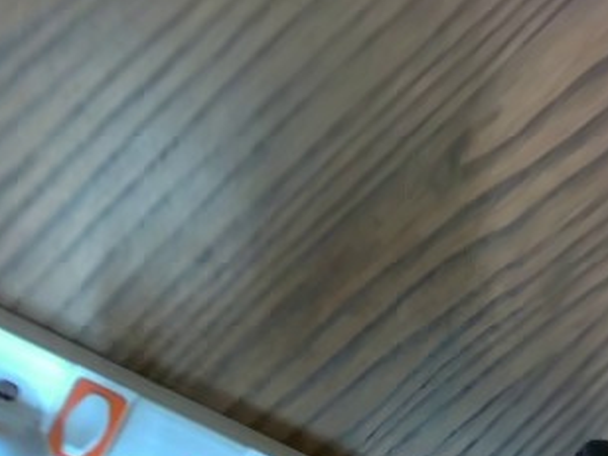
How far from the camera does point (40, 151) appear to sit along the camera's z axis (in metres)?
0.191

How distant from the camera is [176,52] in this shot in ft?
0.637

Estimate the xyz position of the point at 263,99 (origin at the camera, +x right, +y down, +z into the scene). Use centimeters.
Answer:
(-1.3, -3.9, 19.7)

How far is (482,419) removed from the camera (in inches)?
8.10

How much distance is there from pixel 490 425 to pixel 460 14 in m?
0.129

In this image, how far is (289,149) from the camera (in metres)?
0.198

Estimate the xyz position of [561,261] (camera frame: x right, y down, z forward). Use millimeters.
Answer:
(81, 11, 207)

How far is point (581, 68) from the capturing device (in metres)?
0.206

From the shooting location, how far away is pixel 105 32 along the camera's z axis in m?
0.192

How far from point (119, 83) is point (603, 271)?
6.40 inches

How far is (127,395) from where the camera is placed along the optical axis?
0.175m

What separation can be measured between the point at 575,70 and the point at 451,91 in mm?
40

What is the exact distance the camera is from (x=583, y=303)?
8.19 inches

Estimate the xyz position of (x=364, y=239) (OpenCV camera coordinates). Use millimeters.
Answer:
(18, 4, 201)

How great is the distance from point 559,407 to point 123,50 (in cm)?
17.7

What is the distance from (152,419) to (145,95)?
9.6 centimetres

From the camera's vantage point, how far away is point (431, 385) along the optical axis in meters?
0.204

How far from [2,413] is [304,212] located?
0.332ft
